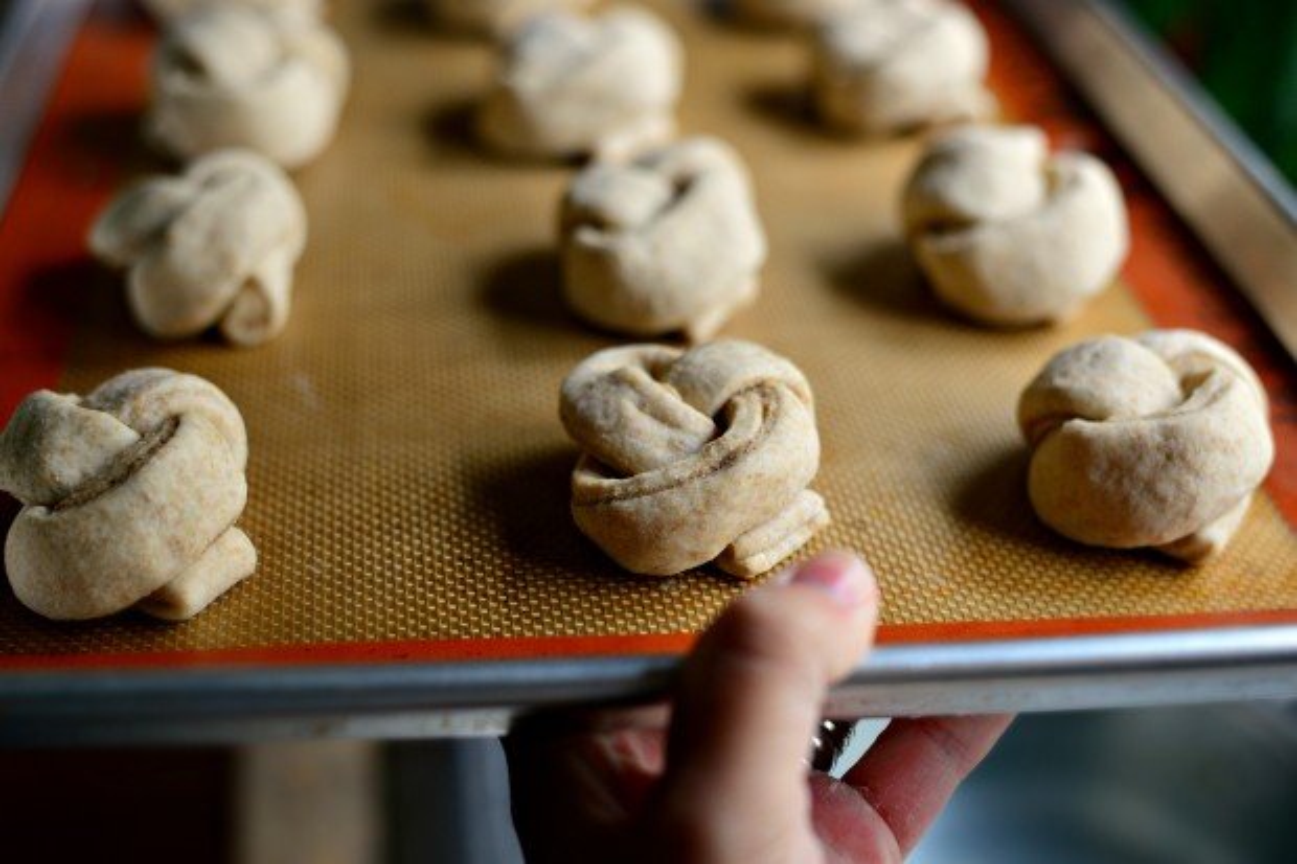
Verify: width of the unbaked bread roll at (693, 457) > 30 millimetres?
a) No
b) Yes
b)
